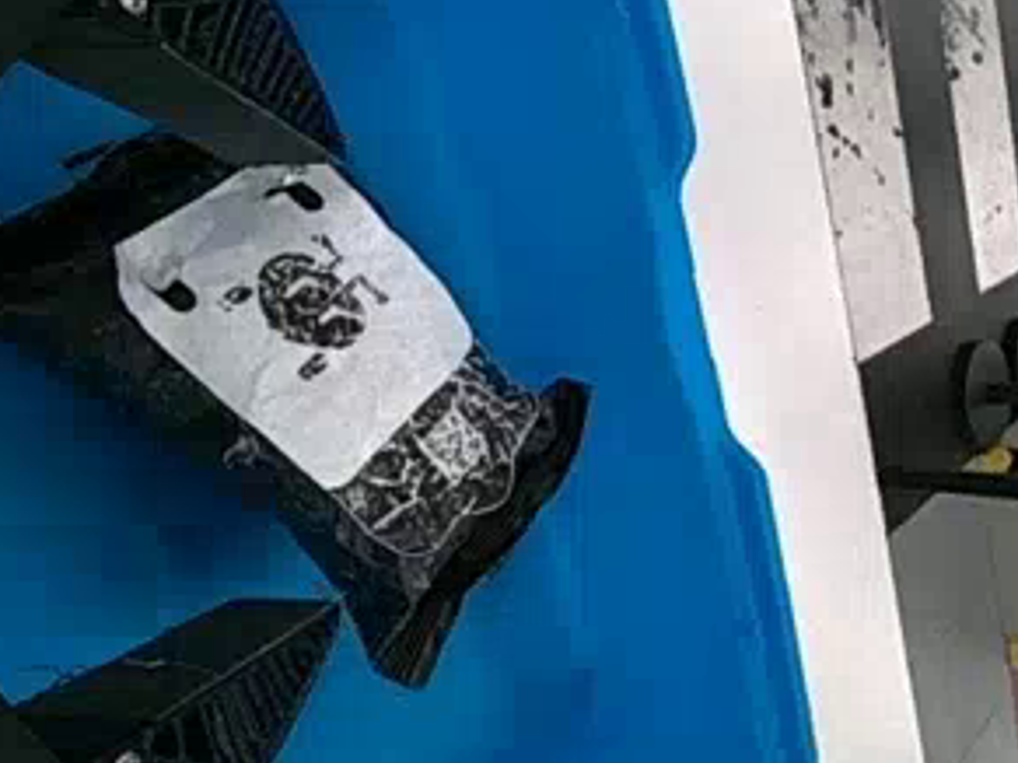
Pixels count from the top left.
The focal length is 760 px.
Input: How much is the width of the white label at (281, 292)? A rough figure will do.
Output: 6 cm
